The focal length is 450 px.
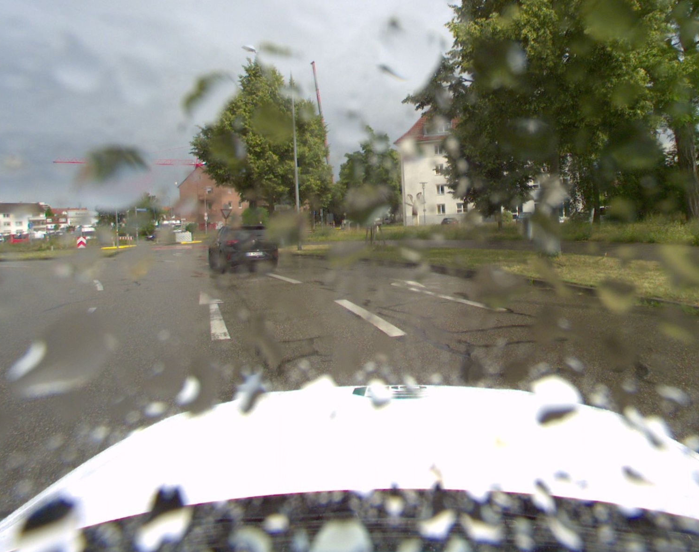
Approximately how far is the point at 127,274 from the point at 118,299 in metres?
25.0

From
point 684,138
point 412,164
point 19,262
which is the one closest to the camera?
point 684,138

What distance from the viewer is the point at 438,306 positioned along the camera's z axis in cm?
760

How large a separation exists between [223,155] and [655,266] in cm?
2157

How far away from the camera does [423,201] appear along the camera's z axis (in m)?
61.2

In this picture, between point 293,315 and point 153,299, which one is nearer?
point 293,315

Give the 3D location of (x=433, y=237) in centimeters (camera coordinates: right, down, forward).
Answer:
(513, -229, 2678)

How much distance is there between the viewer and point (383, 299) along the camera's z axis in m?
8.71

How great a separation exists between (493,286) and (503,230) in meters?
16.6

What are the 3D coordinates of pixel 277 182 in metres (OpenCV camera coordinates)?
(-3.90, -5.17, 25.12)

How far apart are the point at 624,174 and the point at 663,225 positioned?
29.5 ft

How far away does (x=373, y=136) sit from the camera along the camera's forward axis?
807 inches

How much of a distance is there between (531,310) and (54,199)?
32601mm

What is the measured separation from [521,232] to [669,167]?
1064 centimetres

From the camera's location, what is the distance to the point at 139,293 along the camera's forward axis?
1145 cm

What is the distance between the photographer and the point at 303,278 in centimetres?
1251

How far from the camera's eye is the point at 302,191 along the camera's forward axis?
1039 inches

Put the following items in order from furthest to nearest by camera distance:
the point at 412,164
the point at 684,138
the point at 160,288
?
the point at 412,164
the point at 684,138
the point at 160,288

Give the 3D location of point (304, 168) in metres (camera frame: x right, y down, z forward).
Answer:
(-2.69, -6.65, 27.89)

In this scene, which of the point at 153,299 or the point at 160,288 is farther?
the point at 160,288

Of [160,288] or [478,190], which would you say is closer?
[160,288]

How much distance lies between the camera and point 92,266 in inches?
1265

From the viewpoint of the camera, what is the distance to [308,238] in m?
36.3
